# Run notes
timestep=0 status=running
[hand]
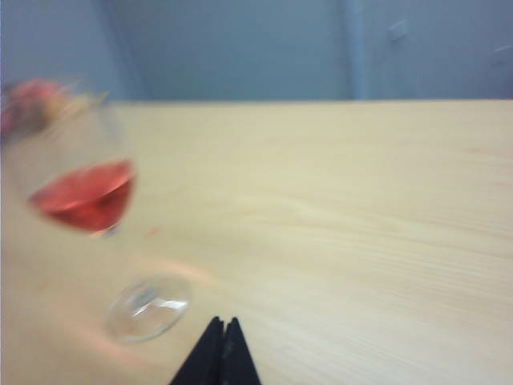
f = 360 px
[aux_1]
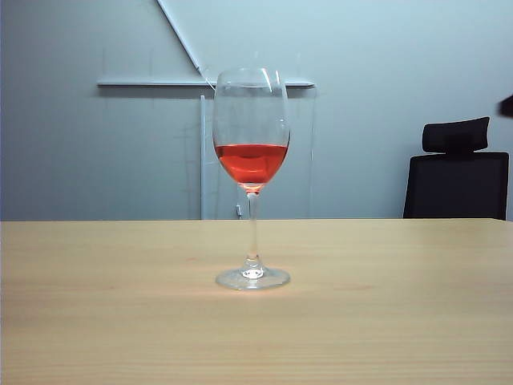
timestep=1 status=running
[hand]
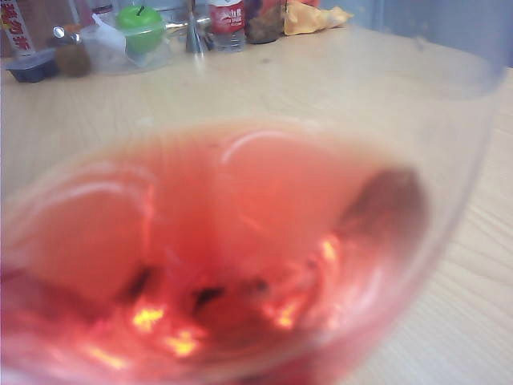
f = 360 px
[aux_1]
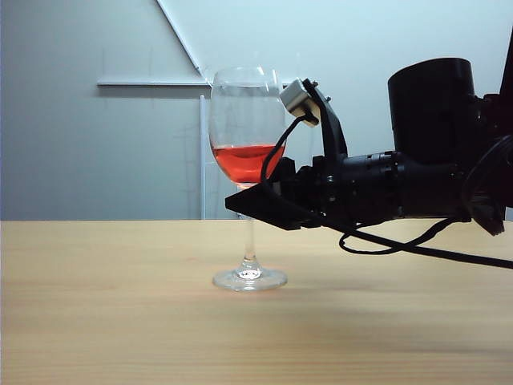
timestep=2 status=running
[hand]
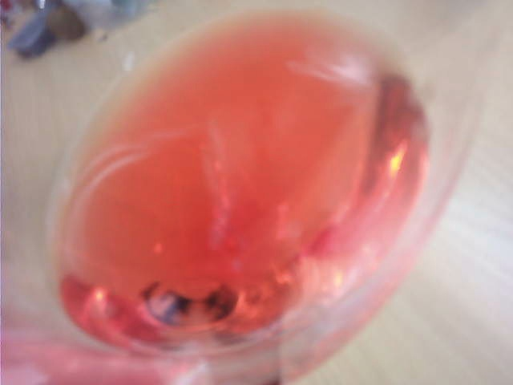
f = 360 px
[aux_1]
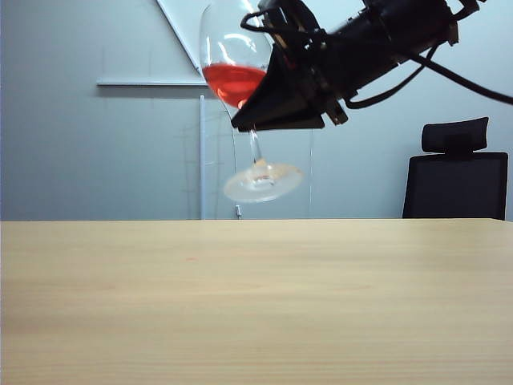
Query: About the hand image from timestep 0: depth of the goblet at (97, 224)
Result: 9.9 inches
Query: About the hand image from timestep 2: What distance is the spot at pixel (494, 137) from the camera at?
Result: 11.6 inches
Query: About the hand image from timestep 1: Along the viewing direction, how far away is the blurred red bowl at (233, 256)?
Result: 9.8 inches
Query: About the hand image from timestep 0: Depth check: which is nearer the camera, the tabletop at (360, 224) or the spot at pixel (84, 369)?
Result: the spot at pixel (84, 369)
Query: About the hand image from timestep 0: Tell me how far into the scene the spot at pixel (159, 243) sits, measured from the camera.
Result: 16.2 inches
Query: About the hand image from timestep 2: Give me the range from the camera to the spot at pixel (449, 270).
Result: 9.6 inches
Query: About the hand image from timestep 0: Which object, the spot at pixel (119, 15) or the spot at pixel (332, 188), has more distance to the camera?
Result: the spot at pixel (119, 15)
